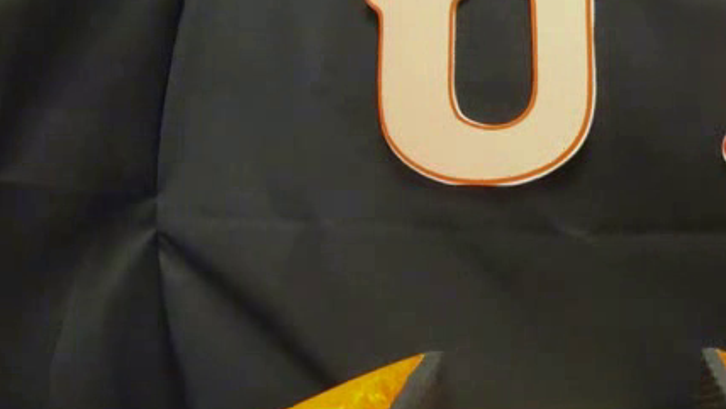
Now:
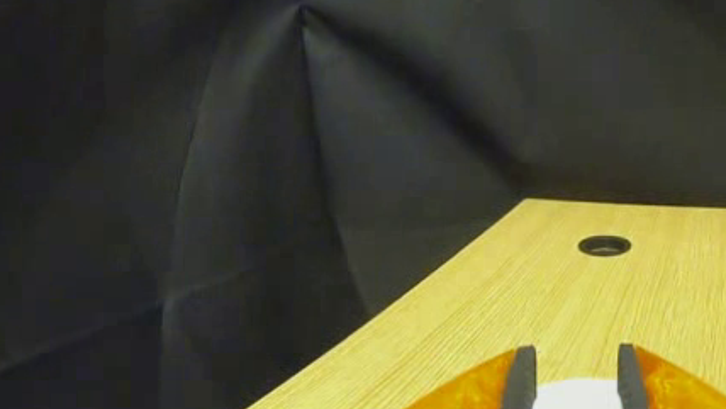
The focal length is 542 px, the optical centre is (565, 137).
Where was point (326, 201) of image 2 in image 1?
[179, 402]
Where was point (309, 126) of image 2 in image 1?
[162, 337]
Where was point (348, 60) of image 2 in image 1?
[195, 284]
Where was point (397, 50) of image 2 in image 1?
[236, 281]
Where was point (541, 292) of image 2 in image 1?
out of view
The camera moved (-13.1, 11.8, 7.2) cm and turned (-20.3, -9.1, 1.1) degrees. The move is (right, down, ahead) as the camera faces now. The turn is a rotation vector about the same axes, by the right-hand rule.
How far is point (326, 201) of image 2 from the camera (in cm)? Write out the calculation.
Match in image 1: (179, 402)
Lens distortion: too large to triangulate
Estimated depth ≈ 68.8 cm
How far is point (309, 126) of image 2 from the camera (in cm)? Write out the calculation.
Match in image 1: (162, 337)
Lens distortion: too large to triangulate
Estimated depth ≈ 65.7 cm
